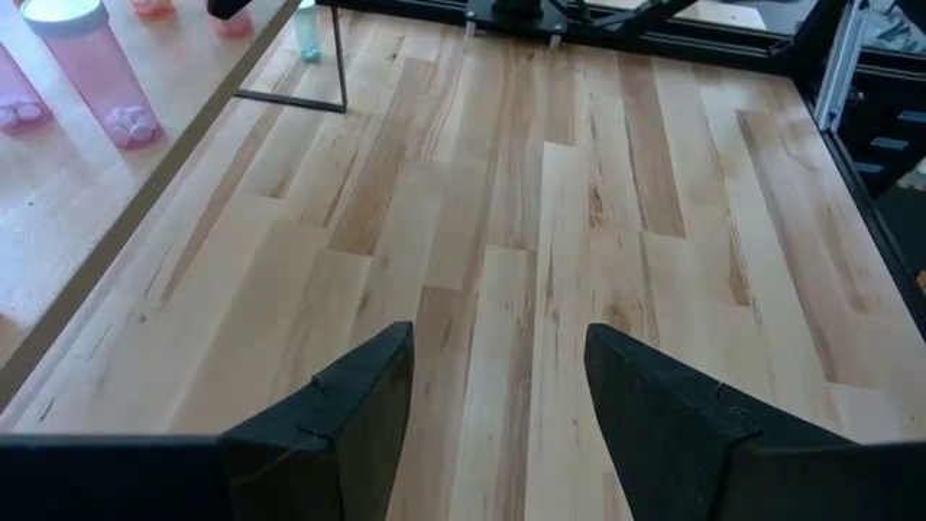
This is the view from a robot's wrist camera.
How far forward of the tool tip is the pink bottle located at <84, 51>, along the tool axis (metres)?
0.108

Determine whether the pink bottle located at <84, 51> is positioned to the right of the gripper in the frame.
no

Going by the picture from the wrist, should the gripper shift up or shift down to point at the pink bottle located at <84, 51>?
up

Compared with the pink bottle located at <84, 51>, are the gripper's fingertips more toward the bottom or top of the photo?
bottom

